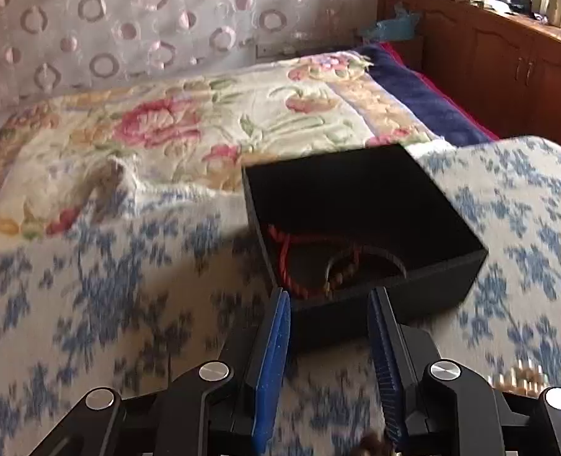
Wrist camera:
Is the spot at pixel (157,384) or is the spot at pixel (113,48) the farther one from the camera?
spot at pixel (113,48)
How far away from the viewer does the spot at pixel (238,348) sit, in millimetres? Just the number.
93
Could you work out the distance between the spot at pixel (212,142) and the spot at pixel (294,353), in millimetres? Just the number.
809
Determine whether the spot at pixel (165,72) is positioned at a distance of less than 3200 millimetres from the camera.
yes
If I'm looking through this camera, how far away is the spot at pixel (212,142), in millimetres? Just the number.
953
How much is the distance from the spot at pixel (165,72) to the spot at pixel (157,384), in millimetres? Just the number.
1988
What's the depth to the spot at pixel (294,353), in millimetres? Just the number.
222
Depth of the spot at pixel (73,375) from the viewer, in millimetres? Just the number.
218
